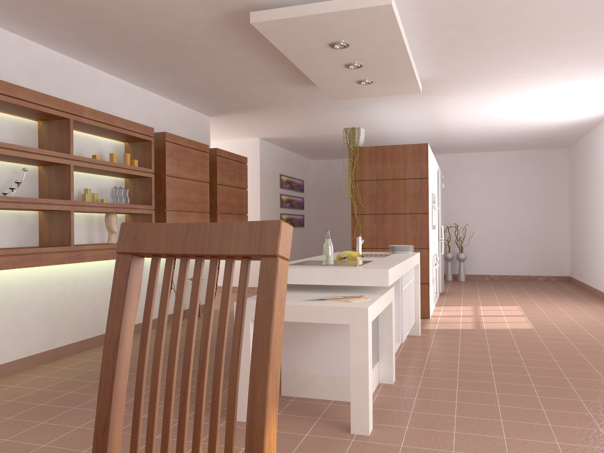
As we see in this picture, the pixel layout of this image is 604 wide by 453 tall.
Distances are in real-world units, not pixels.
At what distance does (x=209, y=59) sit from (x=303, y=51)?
101cm

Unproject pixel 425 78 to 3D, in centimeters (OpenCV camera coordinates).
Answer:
(121, -145, 510)

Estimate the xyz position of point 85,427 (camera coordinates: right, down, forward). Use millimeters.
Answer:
(-1147, 1066, 2768)

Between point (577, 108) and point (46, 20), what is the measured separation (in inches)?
232

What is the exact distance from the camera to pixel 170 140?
518 centimetres

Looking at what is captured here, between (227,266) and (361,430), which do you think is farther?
(361,430)

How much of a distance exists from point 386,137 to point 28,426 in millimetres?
6826

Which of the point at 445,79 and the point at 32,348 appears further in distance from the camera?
the point at 445,79

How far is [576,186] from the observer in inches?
359

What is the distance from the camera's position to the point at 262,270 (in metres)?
0.78

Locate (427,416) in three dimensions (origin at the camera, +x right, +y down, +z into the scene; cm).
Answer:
(69, 105, 289)

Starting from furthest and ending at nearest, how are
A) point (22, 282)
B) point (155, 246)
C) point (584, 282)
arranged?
point (584, 282)
point (22, 282)
point (155, 246)

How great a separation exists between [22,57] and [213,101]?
2.33 m

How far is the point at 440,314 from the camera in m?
6.23

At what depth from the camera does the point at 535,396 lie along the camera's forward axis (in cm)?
321

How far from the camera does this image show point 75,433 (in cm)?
270

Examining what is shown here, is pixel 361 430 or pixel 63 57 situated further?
pixel 63 57

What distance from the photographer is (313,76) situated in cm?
453

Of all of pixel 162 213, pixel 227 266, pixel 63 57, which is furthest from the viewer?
pixel 162 213

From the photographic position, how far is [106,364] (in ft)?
2.91

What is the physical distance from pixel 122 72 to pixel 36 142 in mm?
1237

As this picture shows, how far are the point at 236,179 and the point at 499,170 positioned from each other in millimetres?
5842

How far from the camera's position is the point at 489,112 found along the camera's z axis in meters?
6.70
